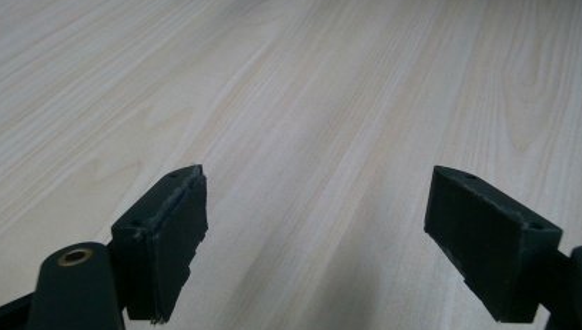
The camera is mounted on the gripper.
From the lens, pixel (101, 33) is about 8.5 in away.
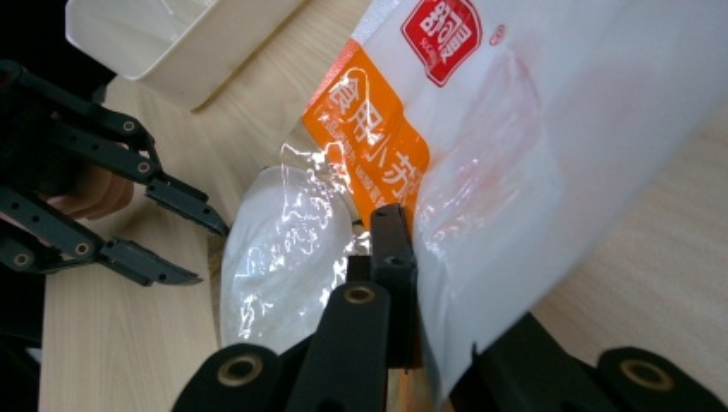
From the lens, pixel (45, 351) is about 10.5 in away.
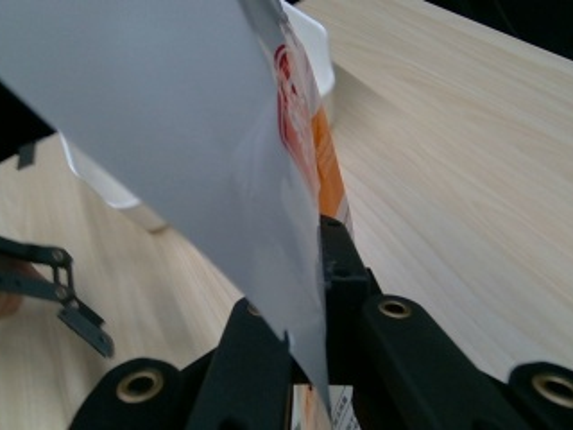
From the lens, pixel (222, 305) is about 11.7 in away.
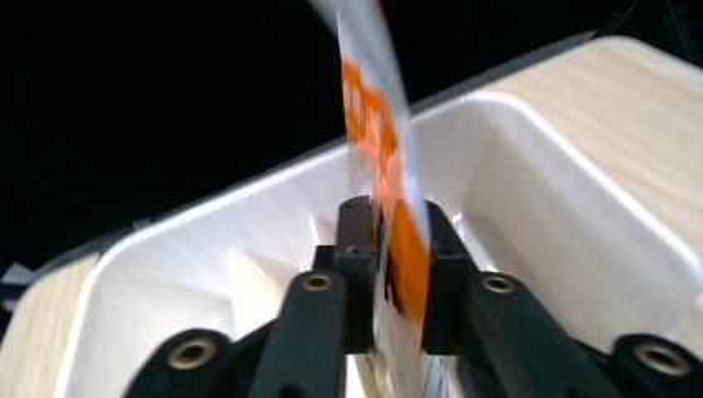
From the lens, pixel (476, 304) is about 2.6 in away.
